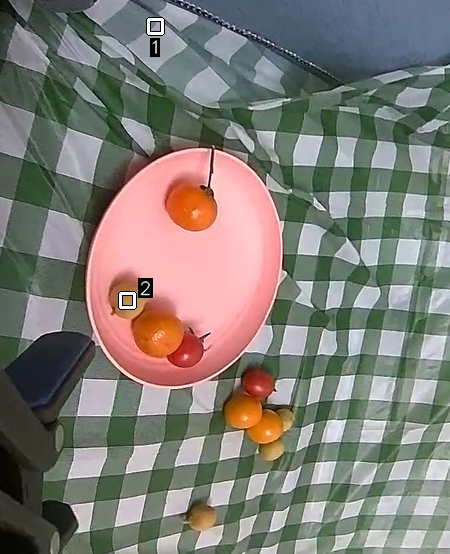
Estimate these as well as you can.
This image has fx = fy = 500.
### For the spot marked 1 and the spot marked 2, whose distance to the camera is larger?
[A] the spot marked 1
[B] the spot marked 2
[B] the spot marked 2

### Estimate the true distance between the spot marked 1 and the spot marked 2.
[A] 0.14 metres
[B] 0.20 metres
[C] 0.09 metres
[B] 0.20 metres

